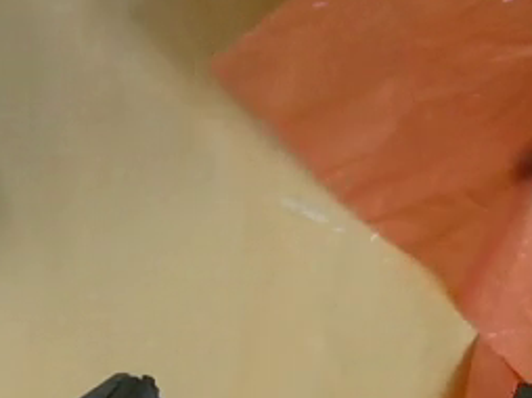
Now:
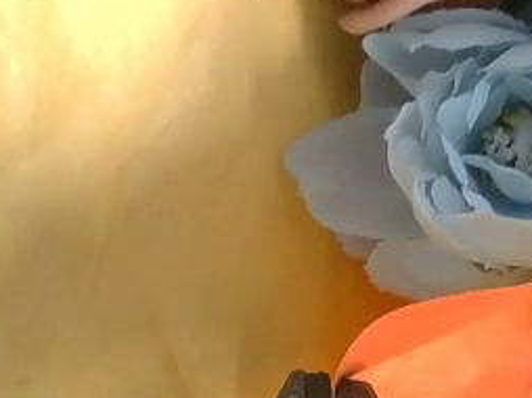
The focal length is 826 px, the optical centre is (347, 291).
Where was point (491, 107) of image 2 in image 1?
out of view
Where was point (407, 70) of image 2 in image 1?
out of view
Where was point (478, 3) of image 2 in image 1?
out of view
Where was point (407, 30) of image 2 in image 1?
out of view
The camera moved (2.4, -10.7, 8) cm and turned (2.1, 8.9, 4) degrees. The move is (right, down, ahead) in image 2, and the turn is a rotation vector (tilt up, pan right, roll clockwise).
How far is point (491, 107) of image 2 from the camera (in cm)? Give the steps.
Match in image 1: out of view, so can't triangulate
Estimated depth ≈ 16.2 cm
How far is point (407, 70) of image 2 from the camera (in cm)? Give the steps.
Match in image 1: out of view, so can't triangulate
Estimated depth ≈ 16.0 cm
